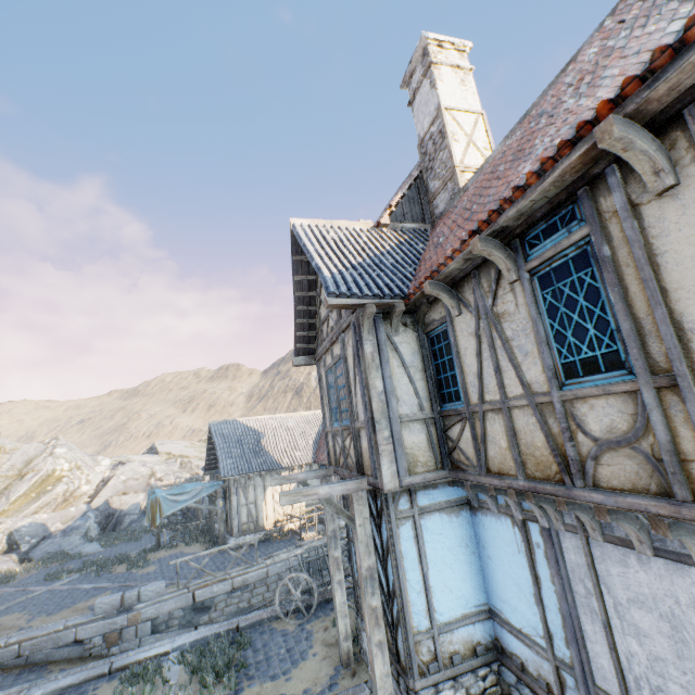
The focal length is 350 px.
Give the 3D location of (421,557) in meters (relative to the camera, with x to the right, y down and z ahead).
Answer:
(1.24, 3.51, 5.80)

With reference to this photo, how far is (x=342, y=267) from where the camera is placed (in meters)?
6.59

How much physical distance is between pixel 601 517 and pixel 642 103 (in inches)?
140

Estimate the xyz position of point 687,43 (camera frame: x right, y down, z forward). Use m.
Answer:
(2.12, -1.89, 2.16)

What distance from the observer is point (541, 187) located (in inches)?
128

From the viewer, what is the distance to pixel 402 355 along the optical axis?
6016 mm

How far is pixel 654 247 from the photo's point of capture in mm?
2725

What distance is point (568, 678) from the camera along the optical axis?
176 inches

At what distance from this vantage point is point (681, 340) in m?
2.60

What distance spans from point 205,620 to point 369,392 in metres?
12.8

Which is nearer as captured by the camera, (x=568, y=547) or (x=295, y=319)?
(x=568, y=547)

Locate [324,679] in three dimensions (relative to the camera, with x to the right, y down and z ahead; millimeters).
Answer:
(-488, 6940, 7270)

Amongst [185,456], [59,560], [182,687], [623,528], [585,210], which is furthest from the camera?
[185,456]

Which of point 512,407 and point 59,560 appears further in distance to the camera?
point 59,560

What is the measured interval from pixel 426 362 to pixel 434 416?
36.9 inches

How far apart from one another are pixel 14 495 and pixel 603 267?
34.0m

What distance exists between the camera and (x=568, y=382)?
3.53 meters

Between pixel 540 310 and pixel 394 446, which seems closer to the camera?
pixel 540 310

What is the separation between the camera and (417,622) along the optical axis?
557 cm

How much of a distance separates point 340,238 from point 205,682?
10137 mm

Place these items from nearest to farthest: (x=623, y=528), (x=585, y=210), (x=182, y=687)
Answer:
1. (x=585, y=210)
2. (x=623, y=528)
3. (x=182, y=687)

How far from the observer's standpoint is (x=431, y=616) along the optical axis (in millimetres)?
5609

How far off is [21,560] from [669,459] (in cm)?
2933
